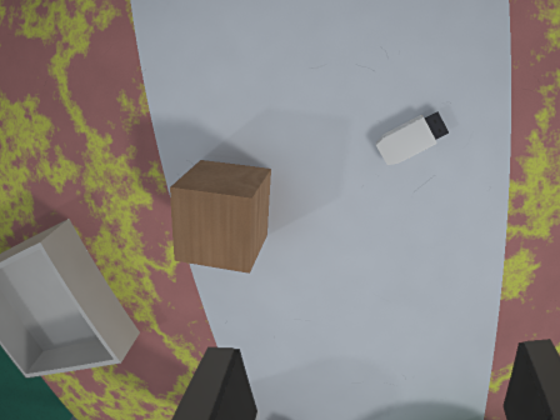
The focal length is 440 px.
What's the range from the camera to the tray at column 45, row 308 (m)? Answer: I'd say 0.370 meters.
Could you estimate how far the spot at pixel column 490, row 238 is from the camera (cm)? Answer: Looks like 25.9 centimeters.
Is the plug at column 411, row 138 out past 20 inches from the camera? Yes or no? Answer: No
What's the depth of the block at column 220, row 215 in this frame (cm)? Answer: The camera is 23.7 centimeters from the block at column 220, row 215.
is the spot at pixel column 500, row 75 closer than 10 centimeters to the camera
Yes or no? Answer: No
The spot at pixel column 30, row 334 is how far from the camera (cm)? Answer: About 39.4 centimeters.
